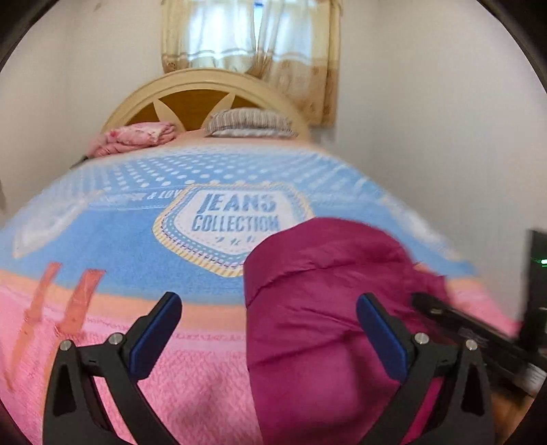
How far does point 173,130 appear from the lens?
110.6 cm

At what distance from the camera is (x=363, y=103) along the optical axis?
1.475 m

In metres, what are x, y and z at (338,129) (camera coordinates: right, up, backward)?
(0.618, 0.909, -1.611)

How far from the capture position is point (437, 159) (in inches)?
39.22

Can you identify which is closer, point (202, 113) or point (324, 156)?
point (324, 156)

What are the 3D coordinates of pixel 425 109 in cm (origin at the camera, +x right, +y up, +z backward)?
(108.8, 85.9, -95.1)

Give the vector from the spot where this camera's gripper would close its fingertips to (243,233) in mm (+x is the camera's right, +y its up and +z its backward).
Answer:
(-49, 33, -273)

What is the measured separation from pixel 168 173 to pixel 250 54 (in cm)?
126.9

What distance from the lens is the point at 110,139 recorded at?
87.6 centimetres

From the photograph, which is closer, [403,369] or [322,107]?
[403,369]

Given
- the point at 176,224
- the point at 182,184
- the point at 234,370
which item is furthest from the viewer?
the point at 182,184

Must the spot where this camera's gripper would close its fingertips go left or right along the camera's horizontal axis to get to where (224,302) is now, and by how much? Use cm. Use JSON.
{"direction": "left", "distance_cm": 6.0}

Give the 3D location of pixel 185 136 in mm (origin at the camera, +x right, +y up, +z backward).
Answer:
(-572, 666, -1252)

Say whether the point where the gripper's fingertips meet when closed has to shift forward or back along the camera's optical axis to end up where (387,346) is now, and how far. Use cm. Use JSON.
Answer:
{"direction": "back", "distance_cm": 5.9}

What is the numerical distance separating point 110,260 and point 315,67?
1.788m

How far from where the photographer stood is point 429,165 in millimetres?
1076

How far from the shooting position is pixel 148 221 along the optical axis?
404 mm

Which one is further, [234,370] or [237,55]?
[237,55]

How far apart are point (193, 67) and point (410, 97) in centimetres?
166.4

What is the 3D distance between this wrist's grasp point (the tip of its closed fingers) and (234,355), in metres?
0.137

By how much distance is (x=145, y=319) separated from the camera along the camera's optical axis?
7.9cm

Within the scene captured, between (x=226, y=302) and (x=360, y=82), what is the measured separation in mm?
1983

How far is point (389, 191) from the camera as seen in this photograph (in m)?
1.564

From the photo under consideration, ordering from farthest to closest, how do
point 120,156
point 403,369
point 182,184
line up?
point 120,156 → point 182,184 → point 403,369

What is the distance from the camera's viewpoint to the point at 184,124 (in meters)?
1.364

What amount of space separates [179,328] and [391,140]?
6.081 feet

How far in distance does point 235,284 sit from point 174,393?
177 millimetres
